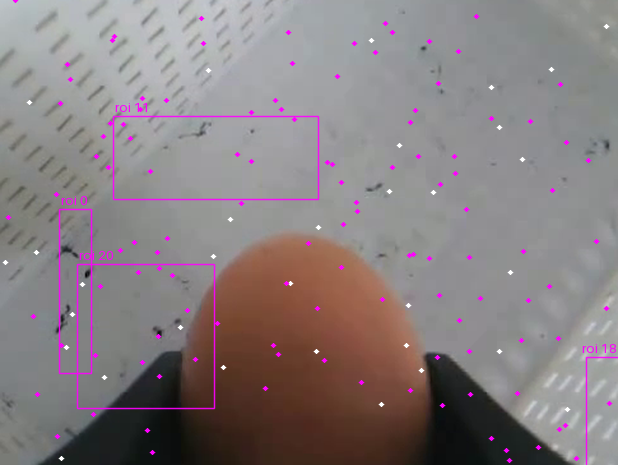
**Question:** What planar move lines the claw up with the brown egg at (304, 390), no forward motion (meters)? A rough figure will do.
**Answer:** left by 0.00 m / up by 0.02 m

